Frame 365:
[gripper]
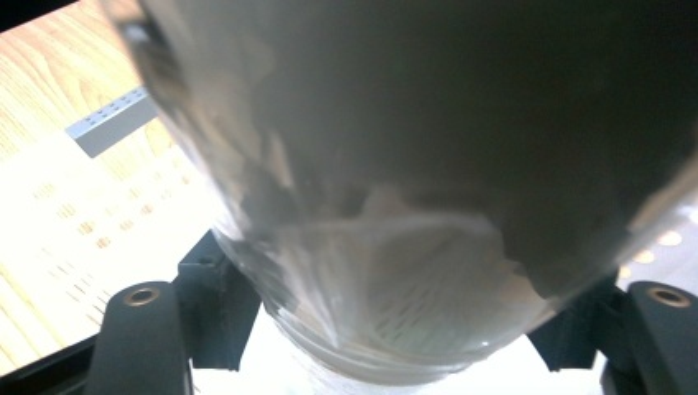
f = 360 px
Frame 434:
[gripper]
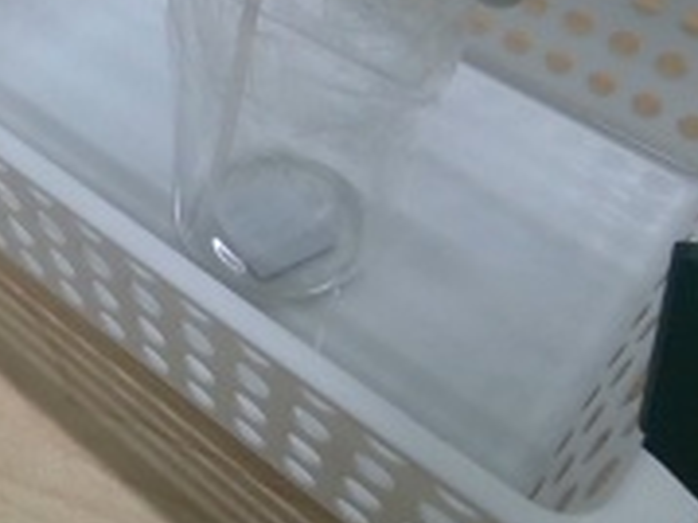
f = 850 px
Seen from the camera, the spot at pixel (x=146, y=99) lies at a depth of 26.3 centimetres.
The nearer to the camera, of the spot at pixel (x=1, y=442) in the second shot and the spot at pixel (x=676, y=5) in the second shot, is the spot at pixel (x=1, y=442) in the second shot.
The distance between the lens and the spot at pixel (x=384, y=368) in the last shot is 22.6 centimetres.
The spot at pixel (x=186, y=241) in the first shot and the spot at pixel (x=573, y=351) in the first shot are 20.0 centimetres apart.
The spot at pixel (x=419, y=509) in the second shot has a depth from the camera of 16.0 centimetres.
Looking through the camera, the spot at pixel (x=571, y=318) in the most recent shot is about 24.3 centimetres away.
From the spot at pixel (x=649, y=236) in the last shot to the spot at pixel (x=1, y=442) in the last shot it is 18.7 centimetres.
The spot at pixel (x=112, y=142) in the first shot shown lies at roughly 17.7 centimetres from the camera.
